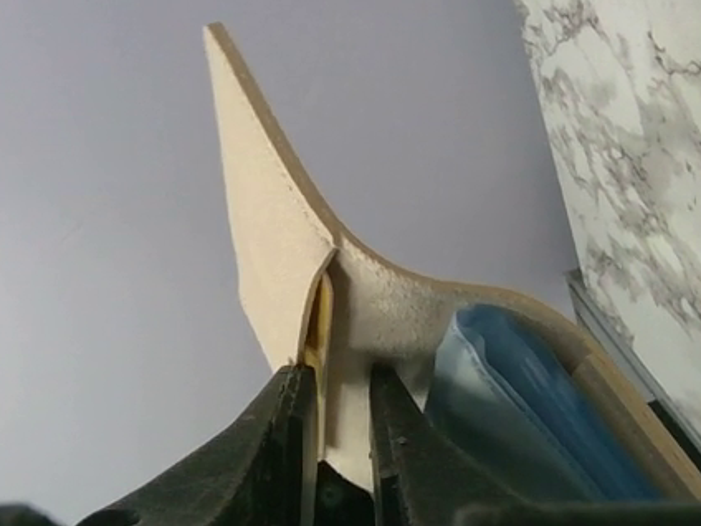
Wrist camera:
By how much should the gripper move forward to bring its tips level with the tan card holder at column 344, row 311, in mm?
6 millimetres
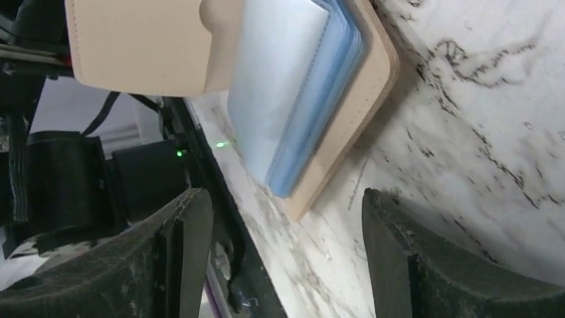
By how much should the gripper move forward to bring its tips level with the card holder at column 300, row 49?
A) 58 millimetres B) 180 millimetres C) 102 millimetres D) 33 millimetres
D) 33 millimetres
